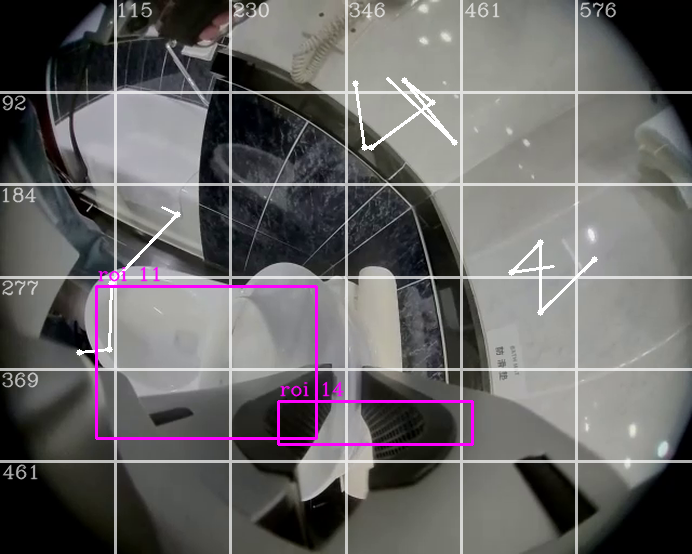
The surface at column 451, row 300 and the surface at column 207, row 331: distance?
I'd say 0.579 metres.

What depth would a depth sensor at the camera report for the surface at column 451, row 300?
Around 0.263 metres.

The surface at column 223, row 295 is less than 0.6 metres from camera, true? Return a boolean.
true

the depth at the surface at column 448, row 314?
Close to 0.259 metres.

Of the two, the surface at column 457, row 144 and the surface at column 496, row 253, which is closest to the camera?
The nearer one is the surface at column 496, row 253.

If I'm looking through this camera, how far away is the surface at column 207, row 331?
Approximately 0.348 metres.

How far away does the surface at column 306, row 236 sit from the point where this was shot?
0.561 metres, roughly.

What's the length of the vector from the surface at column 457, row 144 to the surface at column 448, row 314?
approx 0.367 metres

